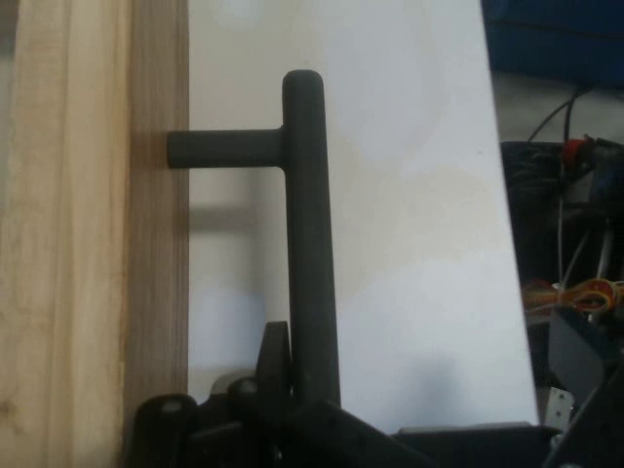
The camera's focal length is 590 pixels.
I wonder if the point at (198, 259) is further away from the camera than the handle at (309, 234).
yes

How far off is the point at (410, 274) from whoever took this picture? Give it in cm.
Approximately 27.2 centimeters.

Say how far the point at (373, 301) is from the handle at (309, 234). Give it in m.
0.110 meters or so.

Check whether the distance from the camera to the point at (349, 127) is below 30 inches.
yes

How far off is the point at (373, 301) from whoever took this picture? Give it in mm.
268 millimeters, roughly.

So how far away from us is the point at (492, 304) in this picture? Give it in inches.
Approximately 10.7 inches.

